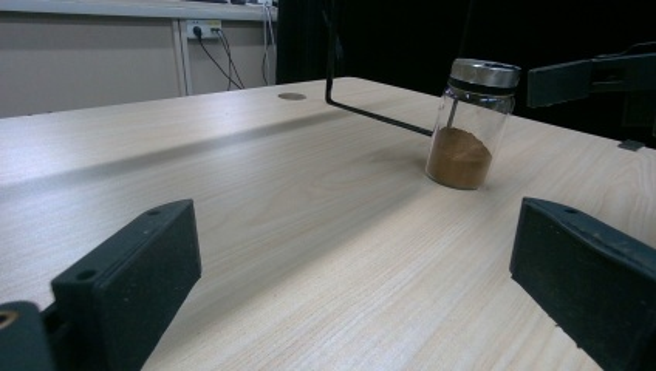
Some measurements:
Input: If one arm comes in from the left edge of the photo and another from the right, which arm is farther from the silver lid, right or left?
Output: Left.
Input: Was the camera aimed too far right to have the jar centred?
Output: No.
